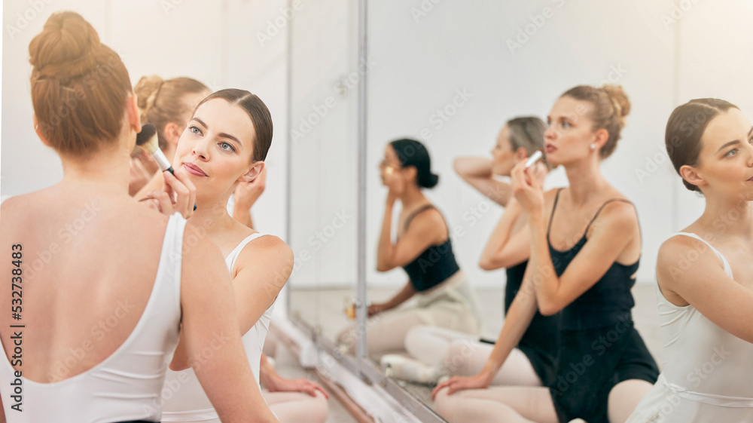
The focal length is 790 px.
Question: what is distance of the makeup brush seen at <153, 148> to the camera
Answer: 1.29 metres

